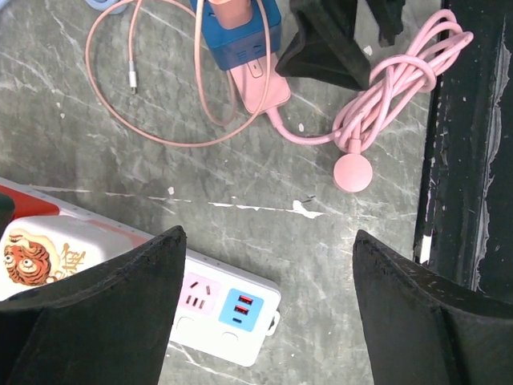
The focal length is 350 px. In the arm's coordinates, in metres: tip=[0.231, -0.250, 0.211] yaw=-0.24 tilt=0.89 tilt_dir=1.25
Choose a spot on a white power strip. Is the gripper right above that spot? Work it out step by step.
White power strip: at (226, 318)
Spot straight below the gripper: (259, 212)
Offset right in the picture ≈ -0.030 m
Offset up in the picture ≈ -0.097 m
Picture right, in the arm's axes = (cos(yaw), sin(yaw)) = (cos(-0.24), sin(-0.24)) = (0.971, -0.238)
Picture up, in the arm's axes = (-sin(yaw), cos(yaw)) = (0.238, 0.971)
Move = offset right × picture right + offset up × picture up = -0.030 × (0.971, -0.238) + (-0.097) × (0.238, 0.971) = (-0.052, -0.087) m
New position = tip + move = (0.231, -0.250) + (-0.052, -0.087) = (0.179, -0.337) m
Length of the move = √((-0.052)² + (-0.087)²) = 0.101 m
Lined up (within 0.02 m)? 0.101 ≥ 0.02, so no
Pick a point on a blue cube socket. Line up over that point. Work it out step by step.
Blue cube socket: at (243, 305)
Spot straight below the gripper: (259, 212)
Offset right in the picture ≈ -0.014 m
Offset up in the picture ≈ -0.085 m
Picture right, in the arm's axes = (cos(yaw), sin(yaw)) = (cos(-0.24), sin(-0.24)) = (0.971, -0.238)
Picture up, in the arm's axes = (-sin(yaw), cos(yaw)) = (0.238, 0.971)
Move = offset right × picture right + offset up × picture up = -0.014 × (0.971, -0.238) + (-0.085) × (0.238, 0.971) = (-0.034, -0.079) m
New position = tip + move = (0.231, -0.250) + (-0.034, -0.079) = (0.197, -0.329) m
Length of the move = √((-0.034)² + (-0.079)²) = 0.086 m
Lined up before the move (within 0.02 m)? 0.086 ≥ 0.02, so no
